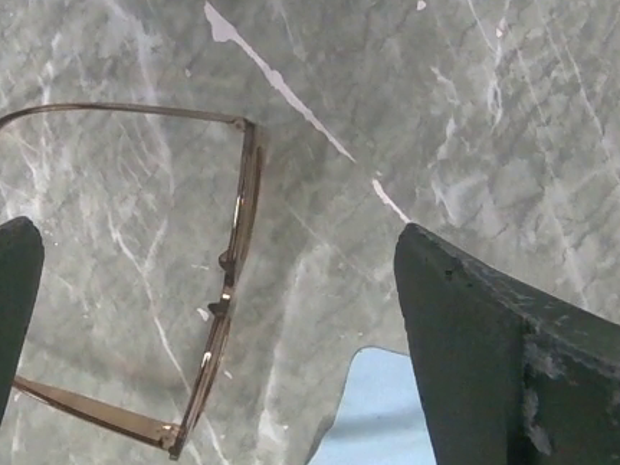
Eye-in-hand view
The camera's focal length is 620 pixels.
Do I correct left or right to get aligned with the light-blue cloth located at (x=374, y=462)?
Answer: right
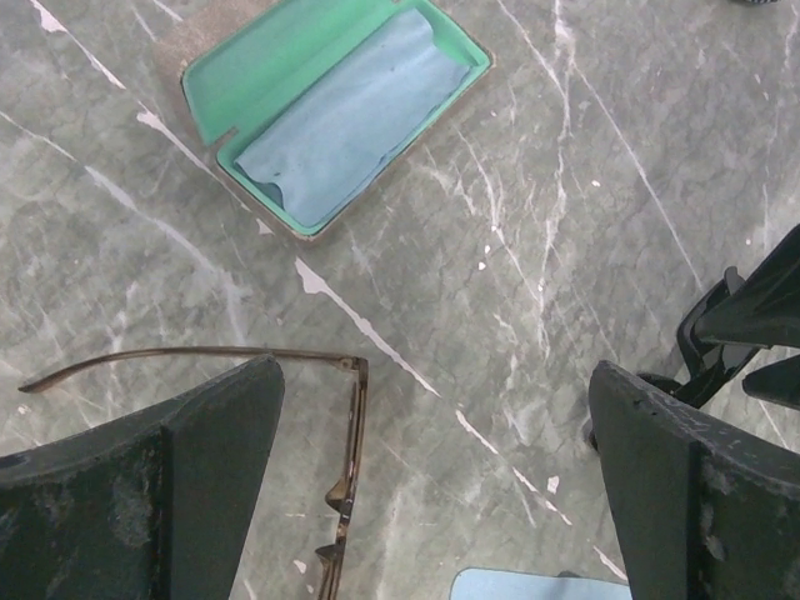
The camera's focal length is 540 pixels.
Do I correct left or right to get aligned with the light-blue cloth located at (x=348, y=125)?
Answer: left
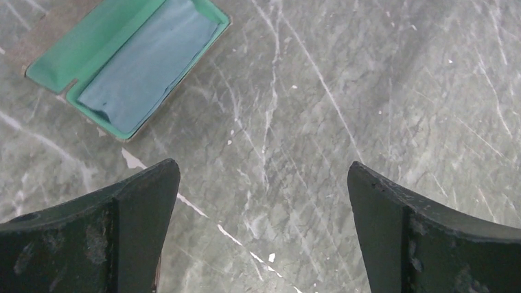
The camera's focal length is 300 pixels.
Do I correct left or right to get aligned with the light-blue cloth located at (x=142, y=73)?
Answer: left
